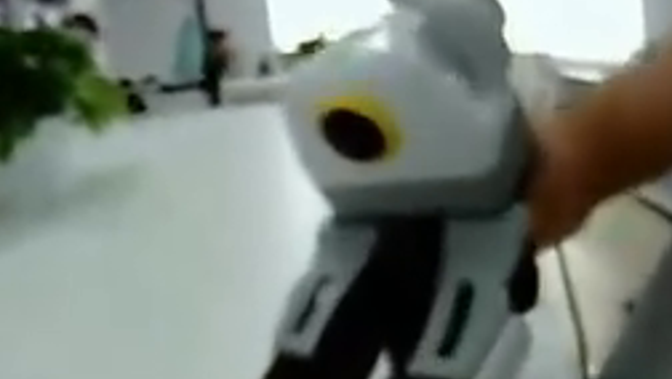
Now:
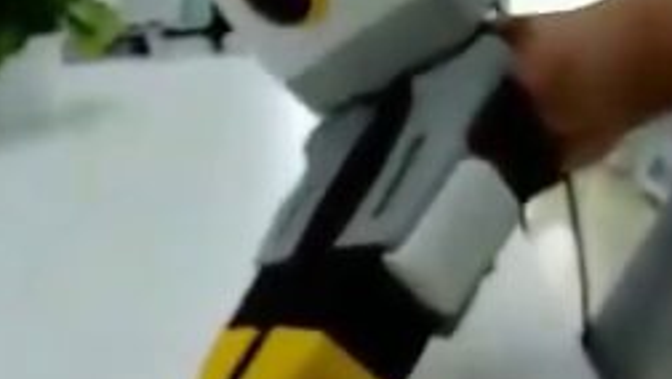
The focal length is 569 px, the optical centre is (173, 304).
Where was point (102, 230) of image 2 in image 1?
[136, 324]
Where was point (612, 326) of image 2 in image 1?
out of view
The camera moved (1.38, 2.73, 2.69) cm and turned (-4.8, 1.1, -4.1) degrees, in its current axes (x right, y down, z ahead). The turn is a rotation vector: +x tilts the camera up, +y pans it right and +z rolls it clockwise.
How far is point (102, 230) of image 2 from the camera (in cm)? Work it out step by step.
Match in image 1: (136, 324)
Lens distortion: small
With the camera's turn undone = (136, 324) rotated by (4.8, -1.1, 4.1) degrees = (125, 273)
Parallax in y = 273 - 230 = 43 px
Pixels from centre = 273 - 304 = -31 px
Depth = (focal length * move down - pixels from centre * move ahead) / parallax = (569 * 2.73 - (-31) * 2.69) / 43 = (1553.37 - (-83.39)) / 43 = 1636.76 / 43 = 38.1 cm
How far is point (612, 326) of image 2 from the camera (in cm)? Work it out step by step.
Match in image 1: out of view, so can't triangulate
Estimated depth ~ 21.6 cm
